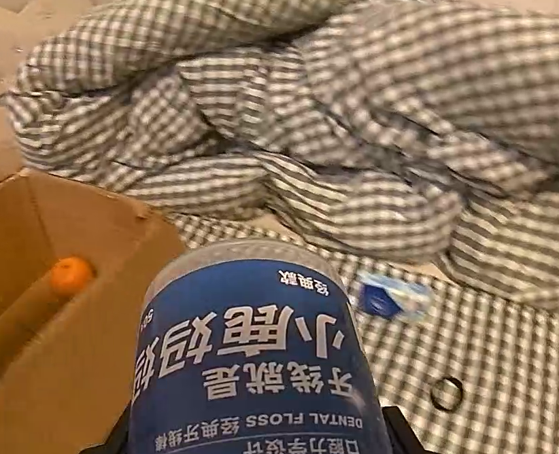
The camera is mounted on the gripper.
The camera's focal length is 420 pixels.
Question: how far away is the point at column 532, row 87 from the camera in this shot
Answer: The depth is 0.326 m.

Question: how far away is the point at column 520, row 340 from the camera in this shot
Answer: The depth is 0.397 m.

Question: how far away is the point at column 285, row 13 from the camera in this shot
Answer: The depth is 0.492 m.

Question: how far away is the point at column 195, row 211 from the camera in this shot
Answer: The depth is 0.581 m.

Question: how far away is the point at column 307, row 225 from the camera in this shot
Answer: The depth is 0.534 m.

